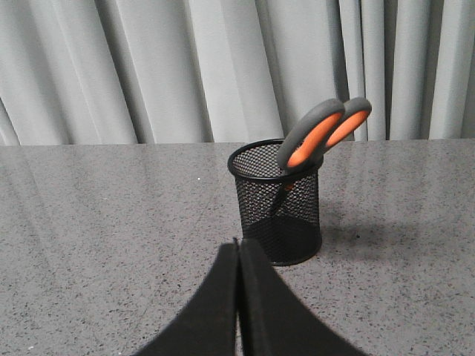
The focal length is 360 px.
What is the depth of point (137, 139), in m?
0.722
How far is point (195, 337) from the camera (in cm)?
6.6
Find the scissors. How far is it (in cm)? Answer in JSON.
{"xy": [332, 120], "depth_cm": 25.2}
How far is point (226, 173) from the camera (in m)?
0.529
